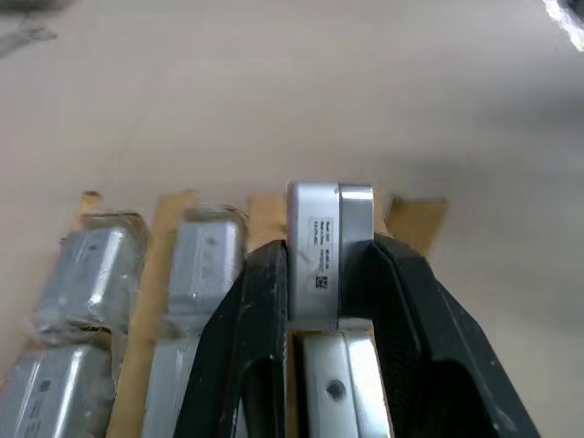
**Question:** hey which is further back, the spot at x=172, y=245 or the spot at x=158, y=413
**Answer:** spot at x=172, y=245

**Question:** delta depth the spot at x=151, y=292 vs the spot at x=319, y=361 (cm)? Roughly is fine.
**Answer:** 3

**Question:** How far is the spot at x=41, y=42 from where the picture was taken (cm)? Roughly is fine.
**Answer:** 34

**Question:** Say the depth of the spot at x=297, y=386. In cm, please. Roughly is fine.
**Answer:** 11

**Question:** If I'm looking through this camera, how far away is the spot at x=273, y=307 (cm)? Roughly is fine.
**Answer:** 7

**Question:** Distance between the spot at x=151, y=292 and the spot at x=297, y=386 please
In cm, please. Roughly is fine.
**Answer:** 7

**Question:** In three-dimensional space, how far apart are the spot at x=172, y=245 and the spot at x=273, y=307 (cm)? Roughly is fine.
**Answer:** 10

